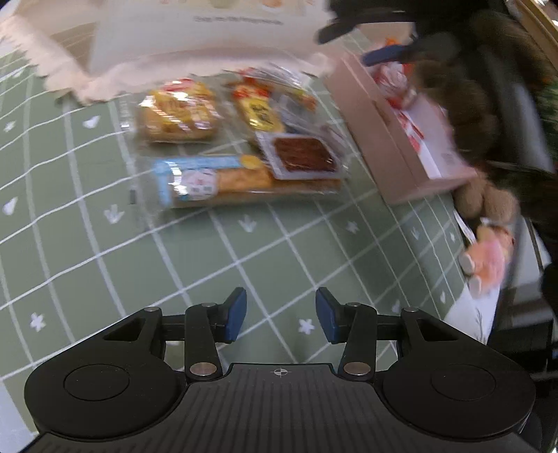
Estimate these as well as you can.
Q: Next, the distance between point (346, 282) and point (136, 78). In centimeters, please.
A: 27.3 cm
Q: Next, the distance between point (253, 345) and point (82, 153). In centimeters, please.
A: 19.6 cm
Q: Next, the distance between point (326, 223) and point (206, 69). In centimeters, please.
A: 20.1 cm
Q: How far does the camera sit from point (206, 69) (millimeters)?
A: 228 mm
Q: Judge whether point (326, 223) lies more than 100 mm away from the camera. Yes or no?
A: yes
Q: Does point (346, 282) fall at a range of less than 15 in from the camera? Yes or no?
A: yes
